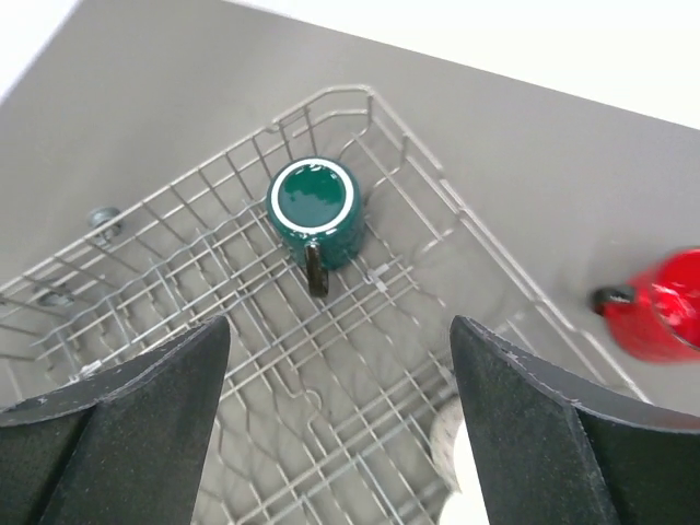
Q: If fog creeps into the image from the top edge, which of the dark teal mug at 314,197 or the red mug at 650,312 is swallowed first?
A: the dark teal mug
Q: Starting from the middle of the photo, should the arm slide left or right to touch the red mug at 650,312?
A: right
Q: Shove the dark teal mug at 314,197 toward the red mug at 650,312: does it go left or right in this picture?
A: right
